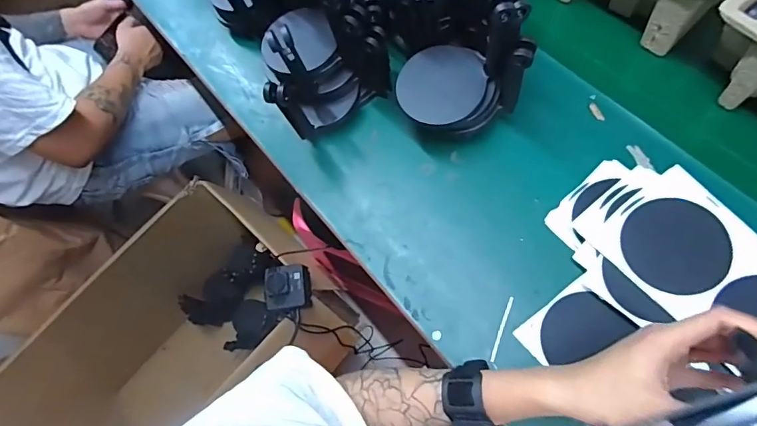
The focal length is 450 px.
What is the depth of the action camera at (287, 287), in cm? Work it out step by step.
Opposite edges: (263, 286), (311, 286)
Real size ≈ 8.6 cm
Size in pixels = 311 - 263 = 48 px
Depth = focal length × real size / size in pixels = 450 × 8.6 / 48 = 80.6 cm
